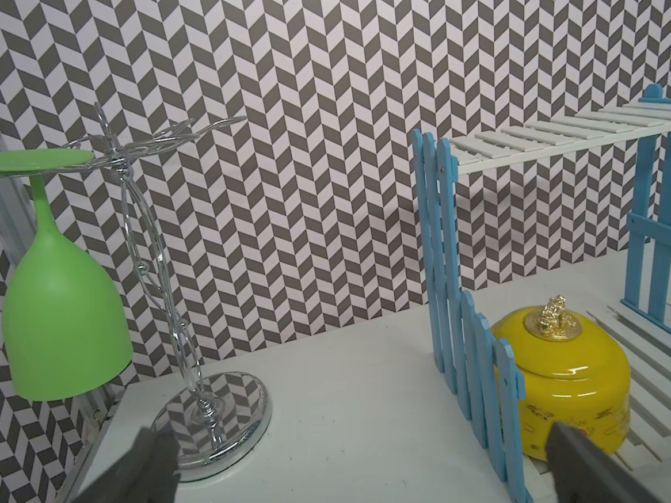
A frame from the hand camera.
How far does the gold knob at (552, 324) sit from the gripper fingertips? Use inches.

13.0

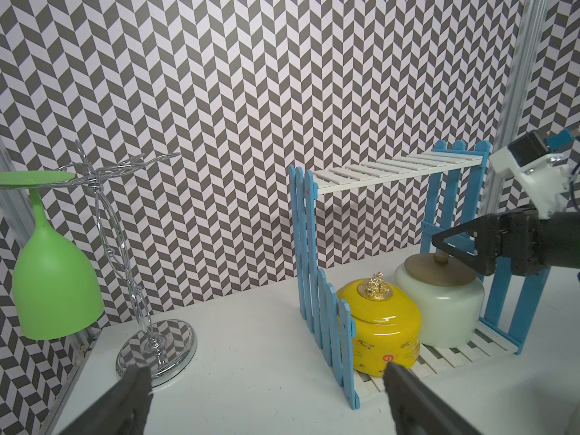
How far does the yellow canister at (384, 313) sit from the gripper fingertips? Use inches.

12.3

